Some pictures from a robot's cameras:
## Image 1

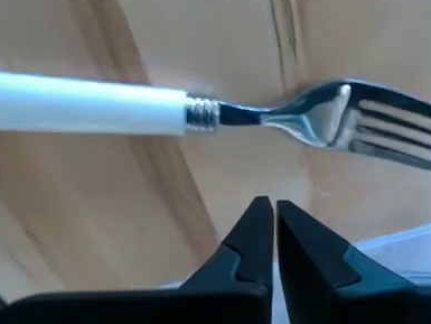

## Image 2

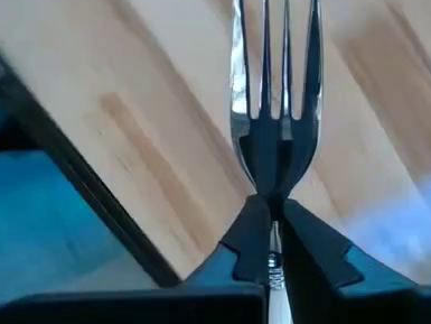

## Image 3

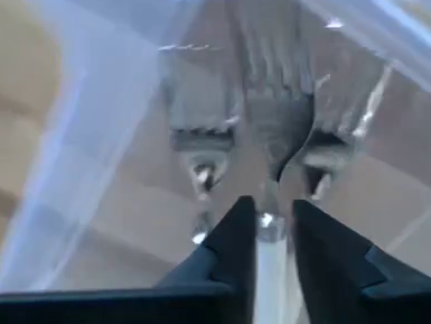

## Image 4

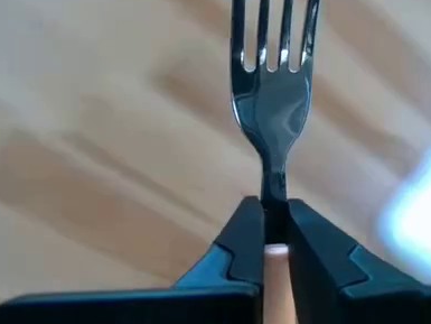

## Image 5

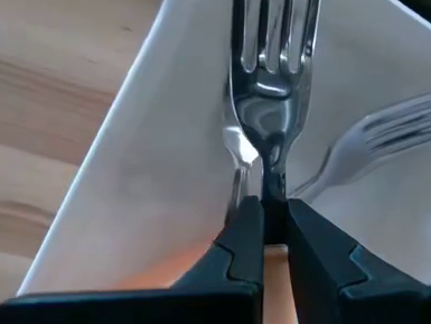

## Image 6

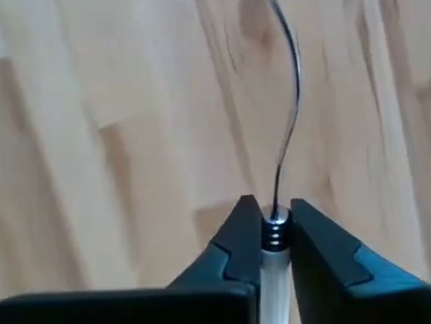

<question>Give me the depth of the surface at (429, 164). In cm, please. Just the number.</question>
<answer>19.1</answer>
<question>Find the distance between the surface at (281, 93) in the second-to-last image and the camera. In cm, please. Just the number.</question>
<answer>11.5</answer>
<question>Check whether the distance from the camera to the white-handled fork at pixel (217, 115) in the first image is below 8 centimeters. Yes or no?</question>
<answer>No</answer>
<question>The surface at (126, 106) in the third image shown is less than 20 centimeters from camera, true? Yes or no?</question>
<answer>Yes</answer>
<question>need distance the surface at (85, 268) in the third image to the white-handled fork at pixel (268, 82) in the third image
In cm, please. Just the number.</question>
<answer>12.5</answer>
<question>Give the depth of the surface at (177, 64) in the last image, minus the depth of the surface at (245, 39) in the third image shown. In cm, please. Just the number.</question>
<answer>9.5</answer>
